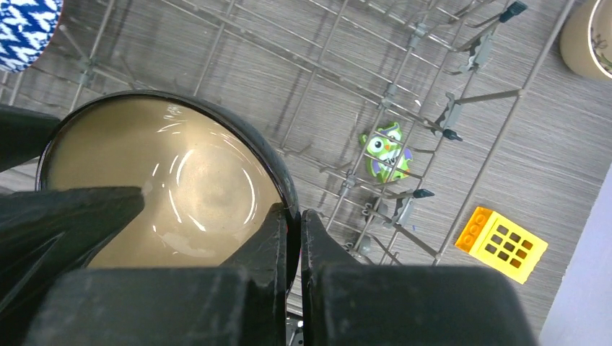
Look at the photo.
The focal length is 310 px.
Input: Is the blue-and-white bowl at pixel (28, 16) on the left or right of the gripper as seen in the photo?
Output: Left
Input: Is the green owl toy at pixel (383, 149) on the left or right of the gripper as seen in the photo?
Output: Right
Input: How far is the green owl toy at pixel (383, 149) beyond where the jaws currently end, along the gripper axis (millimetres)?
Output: About 190 millimetres
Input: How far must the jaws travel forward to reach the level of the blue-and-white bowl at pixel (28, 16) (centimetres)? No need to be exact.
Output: About 17 centimetres
